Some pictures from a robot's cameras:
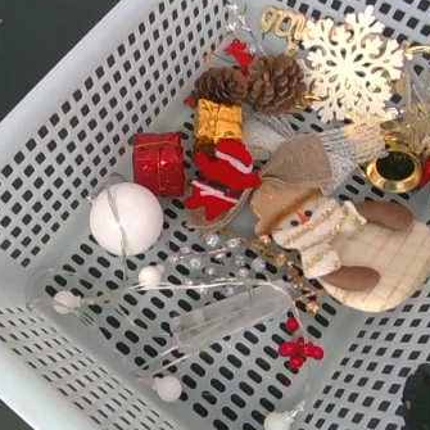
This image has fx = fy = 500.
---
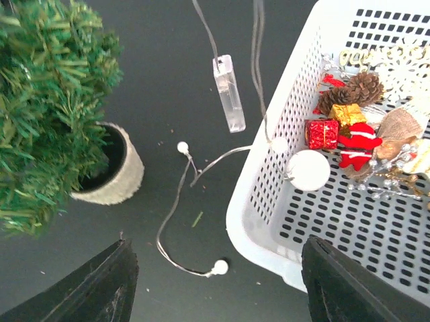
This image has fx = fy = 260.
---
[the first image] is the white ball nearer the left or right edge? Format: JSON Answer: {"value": "left"}
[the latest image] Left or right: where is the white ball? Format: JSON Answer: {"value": "right"}
